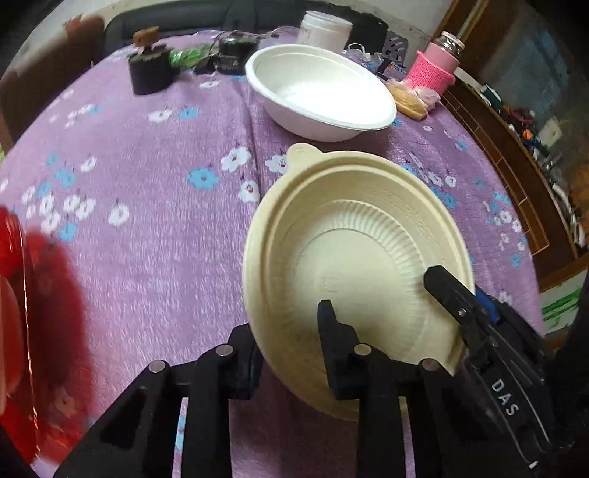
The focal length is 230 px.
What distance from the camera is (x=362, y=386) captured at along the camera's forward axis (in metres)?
0.063

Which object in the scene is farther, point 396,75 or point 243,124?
point 396,75

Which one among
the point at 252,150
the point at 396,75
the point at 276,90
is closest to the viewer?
the point at 252,150

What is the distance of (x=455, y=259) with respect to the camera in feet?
0.404

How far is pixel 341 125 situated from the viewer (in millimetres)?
147

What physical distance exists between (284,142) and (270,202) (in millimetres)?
121

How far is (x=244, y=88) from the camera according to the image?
0.221 m

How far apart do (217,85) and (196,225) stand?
0.678ft

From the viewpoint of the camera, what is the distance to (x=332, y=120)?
5.74 inches

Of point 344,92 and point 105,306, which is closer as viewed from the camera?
point 105,306

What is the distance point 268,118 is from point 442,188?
21.8 centimetres

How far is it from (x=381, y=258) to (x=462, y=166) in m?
0.282

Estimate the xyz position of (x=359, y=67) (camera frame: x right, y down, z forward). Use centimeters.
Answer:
(7.7, -20.9, 19.3)

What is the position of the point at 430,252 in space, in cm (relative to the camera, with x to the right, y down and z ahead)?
(9.4, 0.3, 13.5)

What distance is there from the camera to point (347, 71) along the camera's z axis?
7.85 inches

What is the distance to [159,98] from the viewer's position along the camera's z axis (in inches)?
7.50

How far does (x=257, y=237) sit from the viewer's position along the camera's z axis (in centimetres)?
9.1

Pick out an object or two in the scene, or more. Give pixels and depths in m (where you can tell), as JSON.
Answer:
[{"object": "dark pot", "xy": [149, 70]}, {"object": "cream bowl", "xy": [353, 265], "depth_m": 0.138}, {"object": "purple flowered tablecloth", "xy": [147, 221], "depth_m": 0.132}]
